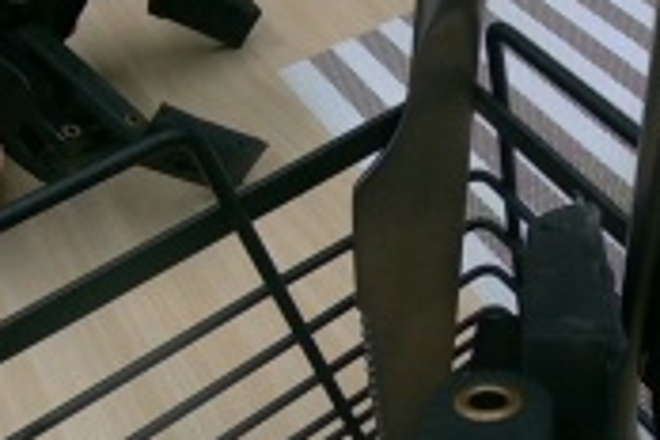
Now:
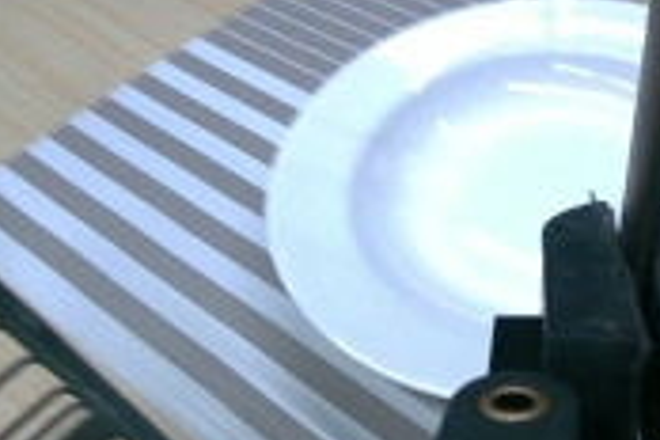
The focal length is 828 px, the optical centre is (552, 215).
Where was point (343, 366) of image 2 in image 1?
out of view
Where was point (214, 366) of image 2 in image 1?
hidden
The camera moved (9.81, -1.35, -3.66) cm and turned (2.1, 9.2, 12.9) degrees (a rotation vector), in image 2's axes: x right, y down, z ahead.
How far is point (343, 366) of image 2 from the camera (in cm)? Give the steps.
Same point in image 1: out of view, so can't triangulate
Depth by eye ≈ 29.8 cm
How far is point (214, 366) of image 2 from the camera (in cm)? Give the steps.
Same point in image 1: hidden, so can't triangulate
Depth by eye ≈ 30.1 cm
